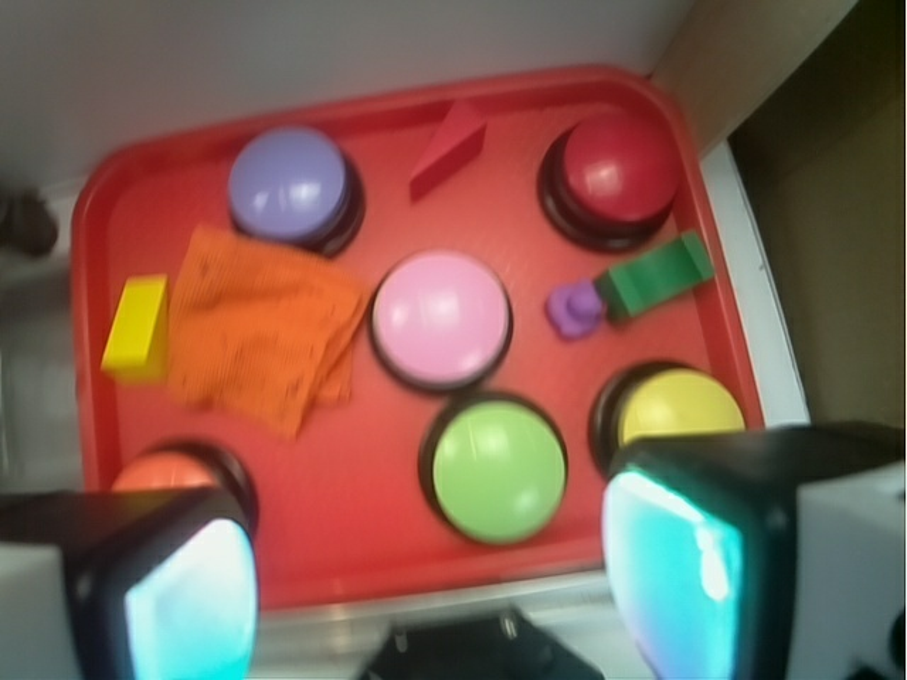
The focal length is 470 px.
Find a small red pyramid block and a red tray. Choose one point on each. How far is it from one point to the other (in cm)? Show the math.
Small red pyramid block: pixel (458, 140), depth ~ 28.2 cm
Red tray: pixel (350, 531), depth ~ 27.5 cm
Gap across the image ~ 24.4 cm
Depth gap = 28.2 - 27.5 = 0.7 cm
Total distance = sqrt(gap across the image**2 + depth gap**2) = sqrt(24.4**2 + 0.7**2) = 24.4 cm
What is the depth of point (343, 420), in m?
0.285
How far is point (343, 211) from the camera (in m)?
0.283
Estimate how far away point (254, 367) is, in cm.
27.2
